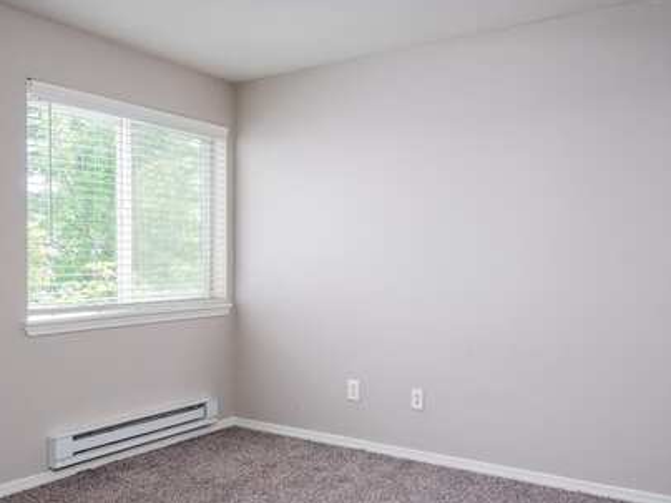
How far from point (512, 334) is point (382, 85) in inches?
61.6

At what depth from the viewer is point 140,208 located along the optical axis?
3856 mm

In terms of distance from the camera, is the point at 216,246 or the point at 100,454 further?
the point at 216,246

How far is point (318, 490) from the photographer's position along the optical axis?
3277 millimetres

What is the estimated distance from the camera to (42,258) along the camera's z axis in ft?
10.7

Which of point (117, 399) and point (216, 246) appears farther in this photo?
point (216, 246)

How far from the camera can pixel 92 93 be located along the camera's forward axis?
350 cm

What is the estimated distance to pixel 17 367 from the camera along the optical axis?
3121mm

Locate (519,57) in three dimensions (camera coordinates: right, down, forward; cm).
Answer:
(91, -98, 359)

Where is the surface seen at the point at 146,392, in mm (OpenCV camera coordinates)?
(-1101, 825, 3852)

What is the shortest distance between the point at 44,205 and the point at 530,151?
245 cm

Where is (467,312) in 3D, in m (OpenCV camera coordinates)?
(0.70, 0.33, 3.72)

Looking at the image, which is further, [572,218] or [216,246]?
[216,246]

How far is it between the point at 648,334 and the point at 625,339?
3.9 inches

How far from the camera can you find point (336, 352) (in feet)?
13.6

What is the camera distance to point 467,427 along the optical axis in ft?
12.2

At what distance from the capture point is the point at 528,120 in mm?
3564

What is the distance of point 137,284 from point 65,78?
120 cm

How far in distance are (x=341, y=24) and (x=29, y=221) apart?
1.84 metres

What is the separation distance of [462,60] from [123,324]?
2.33m

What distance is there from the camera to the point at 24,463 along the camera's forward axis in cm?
314
